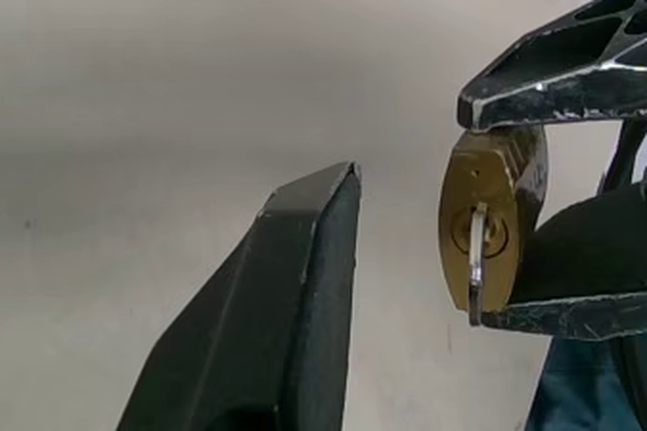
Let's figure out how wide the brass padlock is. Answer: 0.5in
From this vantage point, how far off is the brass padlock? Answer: 4.0in
